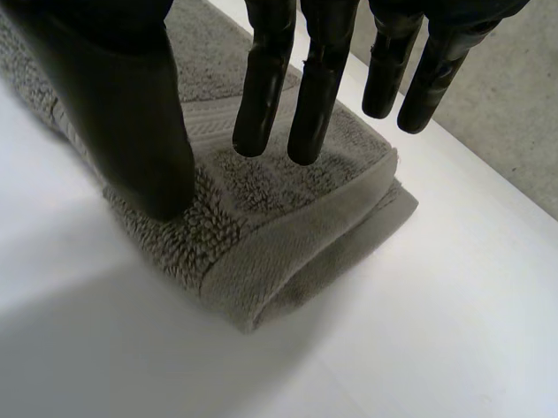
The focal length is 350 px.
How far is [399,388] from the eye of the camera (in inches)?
7.38

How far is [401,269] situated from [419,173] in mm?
162

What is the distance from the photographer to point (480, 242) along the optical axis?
0.318 meters

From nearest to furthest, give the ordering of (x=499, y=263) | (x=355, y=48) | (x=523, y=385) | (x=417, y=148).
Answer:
(x=523, y=385), (x=499, y=263), (x=417, y=148), (x=355, y=48)

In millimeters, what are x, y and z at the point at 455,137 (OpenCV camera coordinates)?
(288, -117, 566)

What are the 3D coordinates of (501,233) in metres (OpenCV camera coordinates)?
(0.232, 0.026, 0.361)

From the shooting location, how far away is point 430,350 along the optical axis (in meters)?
0.209

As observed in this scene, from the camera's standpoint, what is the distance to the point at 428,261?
257 millimetres

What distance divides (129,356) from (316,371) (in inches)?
3.43

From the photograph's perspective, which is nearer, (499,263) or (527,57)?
(499,263)

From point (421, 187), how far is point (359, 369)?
214 mm

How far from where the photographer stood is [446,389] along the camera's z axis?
199 mm

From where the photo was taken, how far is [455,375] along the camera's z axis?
0.208 metres

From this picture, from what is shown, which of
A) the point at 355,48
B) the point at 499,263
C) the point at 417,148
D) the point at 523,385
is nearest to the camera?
the point at 523,385

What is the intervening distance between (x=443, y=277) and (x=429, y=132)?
0.311 m

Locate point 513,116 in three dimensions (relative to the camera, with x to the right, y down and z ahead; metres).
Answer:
(0.349, -0.138, 0.516)

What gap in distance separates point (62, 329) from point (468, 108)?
600 millimetres

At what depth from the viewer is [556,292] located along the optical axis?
325 mm

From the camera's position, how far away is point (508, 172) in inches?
21.13

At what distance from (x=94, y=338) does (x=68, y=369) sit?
1.4 cm

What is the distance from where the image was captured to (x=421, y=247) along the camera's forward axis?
263 millimetres

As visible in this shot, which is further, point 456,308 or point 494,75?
point 494,75
